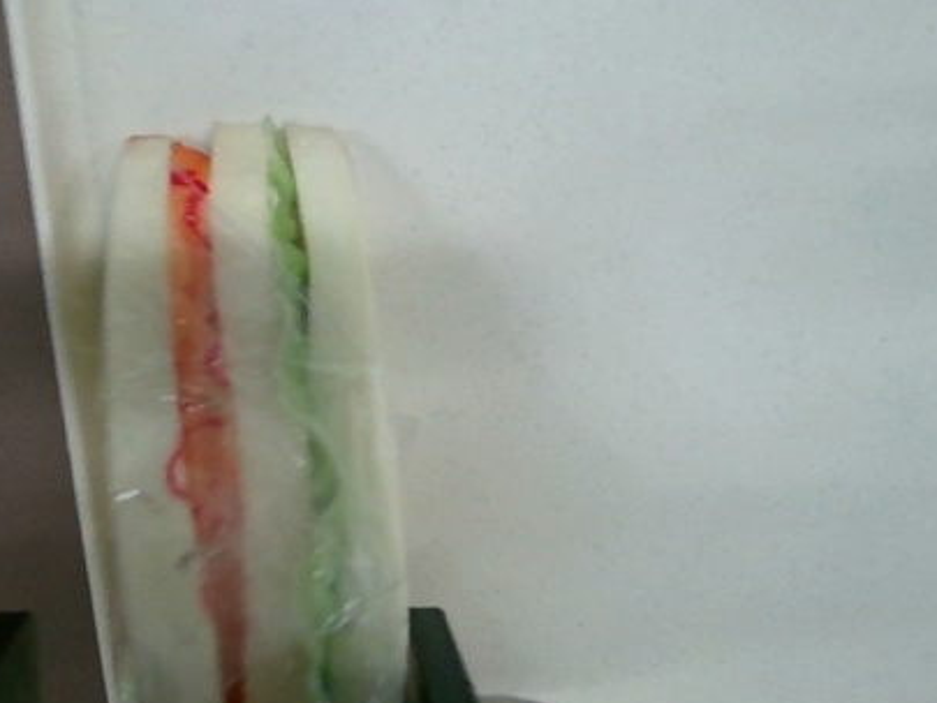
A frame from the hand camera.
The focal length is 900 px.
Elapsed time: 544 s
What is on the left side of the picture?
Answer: a wrapped sandwich
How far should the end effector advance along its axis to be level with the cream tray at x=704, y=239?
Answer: 5.1 centimetres
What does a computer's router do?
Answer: A router passes data between networks, such as a home network and the internet.
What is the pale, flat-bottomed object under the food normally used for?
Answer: It is normally used for holding or carrying things.
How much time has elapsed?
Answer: The elapsed time is 544 seconds.
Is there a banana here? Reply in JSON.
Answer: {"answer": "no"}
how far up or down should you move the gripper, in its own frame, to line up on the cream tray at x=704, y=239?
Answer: up: 6.8 centimetres
